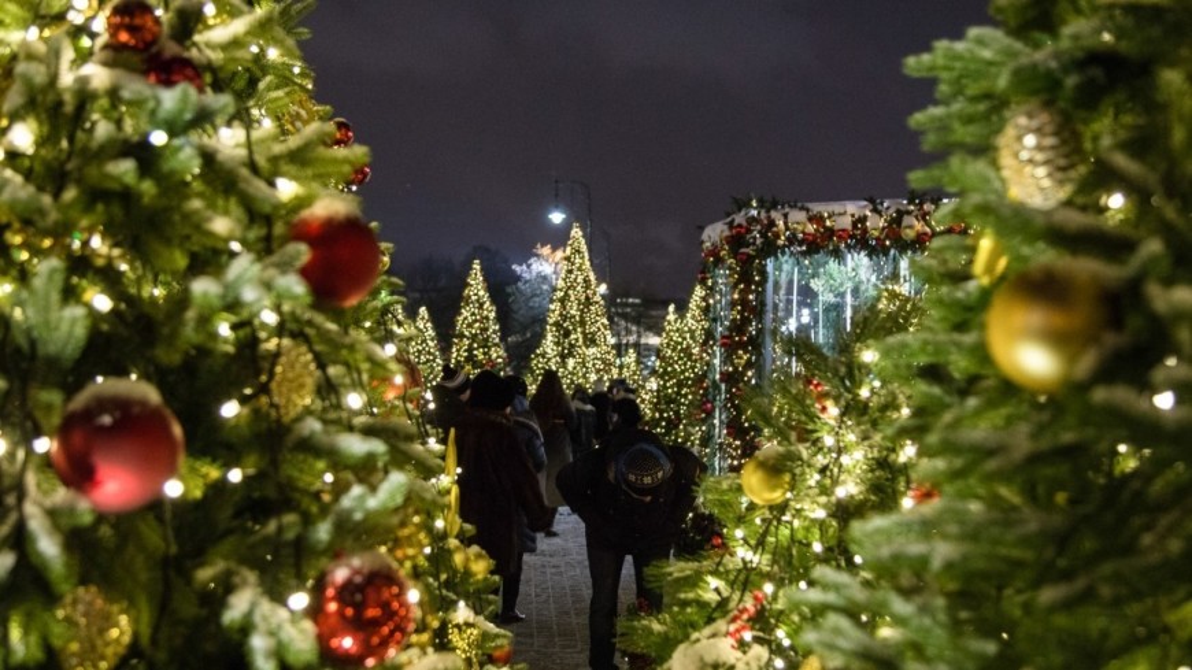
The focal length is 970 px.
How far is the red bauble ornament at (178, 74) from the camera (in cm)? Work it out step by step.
Edge pixels: (146, 69), (203, 75)
True size: about 12.2 cm
Size in the image = sqrt((203 - 146)^2 + (75 - 69)^2) = 57 px
Distance = focal length * true size / size in the image = 970 * 12.2 / 57 = 207.6 cm
